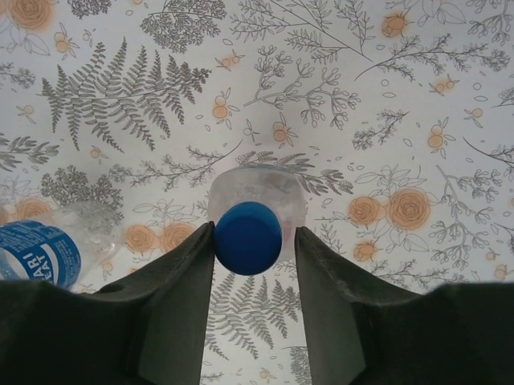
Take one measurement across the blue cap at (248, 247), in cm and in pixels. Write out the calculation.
Physical span ≈ 3.2 cm
Edge pixels: (248, 201), (248, 275)
Span in pixels = 275 − 201 = 74 px
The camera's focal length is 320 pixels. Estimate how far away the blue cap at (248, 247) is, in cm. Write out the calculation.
Depth = focal length × physical span / span in pixels = 320 × 3.2 / 74 = 13.8 cm
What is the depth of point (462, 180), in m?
0.285
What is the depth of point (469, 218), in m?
0.289
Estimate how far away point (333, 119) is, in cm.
28.3
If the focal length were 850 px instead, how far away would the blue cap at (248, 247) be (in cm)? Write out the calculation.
Depth = focal length × physical span / span in pixels = 850 × 3.2 / 74 = 36.8 cm
